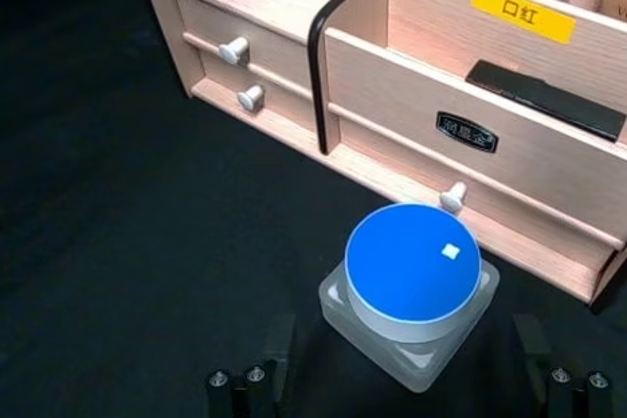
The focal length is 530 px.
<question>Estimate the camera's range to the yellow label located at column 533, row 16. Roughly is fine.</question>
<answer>241 mm</answer>
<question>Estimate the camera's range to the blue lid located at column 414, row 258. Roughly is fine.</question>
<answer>209 mm</answer>
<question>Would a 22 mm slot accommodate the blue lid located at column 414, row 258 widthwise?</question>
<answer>No</answer>
